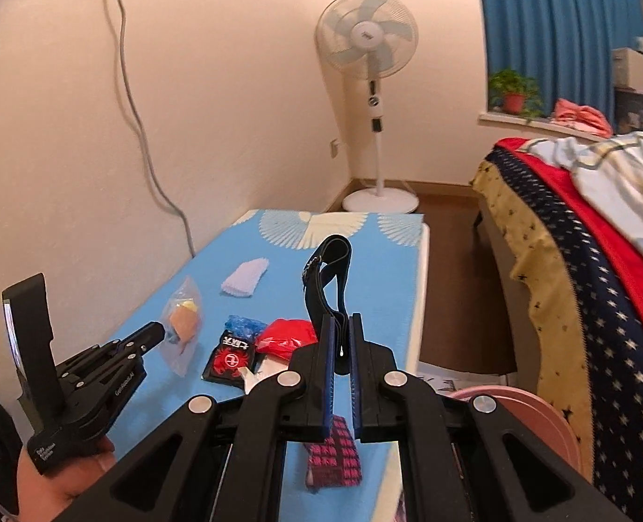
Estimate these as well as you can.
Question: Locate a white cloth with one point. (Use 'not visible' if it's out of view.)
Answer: [246, 280]

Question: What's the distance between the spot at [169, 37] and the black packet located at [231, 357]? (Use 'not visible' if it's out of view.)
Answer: 59.8 cm

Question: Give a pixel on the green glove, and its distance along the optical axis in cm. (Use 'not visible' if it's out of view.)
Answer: not visible

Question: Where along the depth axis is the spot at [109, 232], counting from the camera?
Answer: 38.2 cm

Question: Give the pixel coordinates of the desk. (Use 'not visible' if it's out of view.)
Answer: [388, 275]

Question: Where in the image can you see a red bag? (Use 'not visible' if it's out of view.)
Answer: [287, 336]

